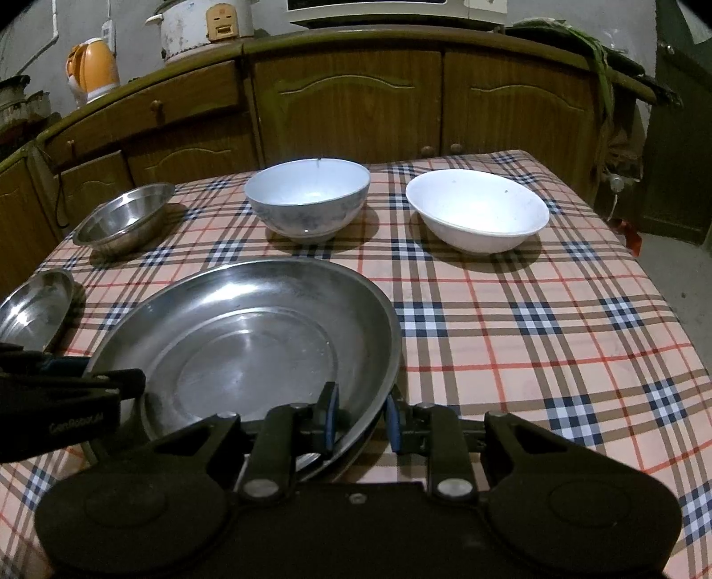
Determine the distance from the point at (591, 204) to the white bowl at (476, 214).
Approx. 56.4 cm.
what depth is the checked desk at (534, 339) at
Approx. 23.9 cm.
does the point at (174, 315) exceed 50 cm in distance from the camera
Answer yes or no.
No.
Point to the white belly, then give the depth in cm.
No white belly visible.
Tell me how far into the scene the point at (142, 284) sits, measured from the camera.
Approx. 32.1 cm.
